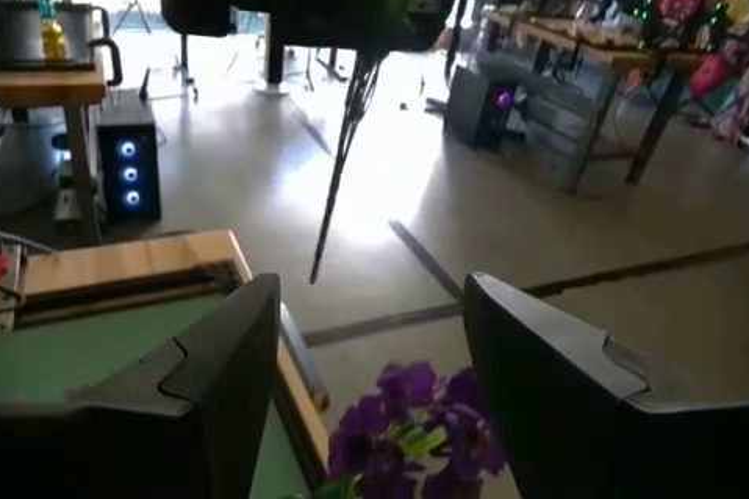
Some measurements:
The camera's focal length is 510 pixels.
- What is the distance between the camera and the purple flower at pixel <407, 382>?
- About 22.1 cm.
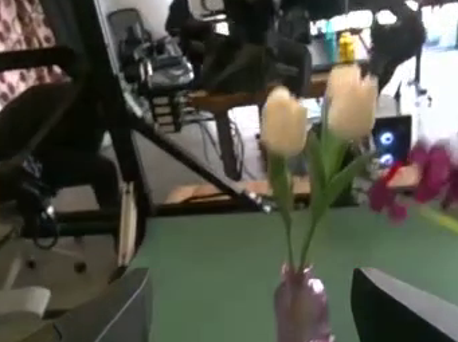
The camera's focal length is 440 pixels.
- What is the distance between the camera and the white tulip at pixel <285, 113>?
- About 32.4 cm.
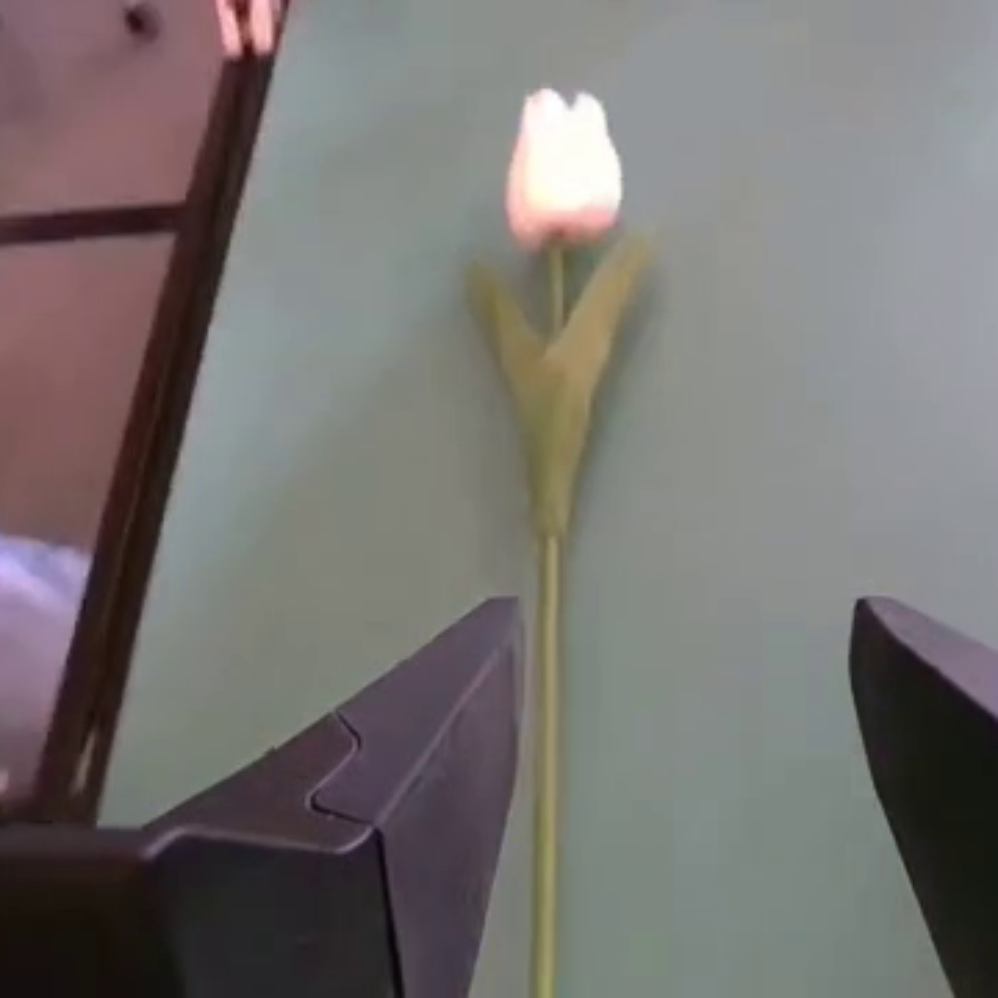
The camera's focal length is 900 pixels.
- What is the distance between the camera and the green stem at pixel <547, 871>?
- About 19.8 cm.
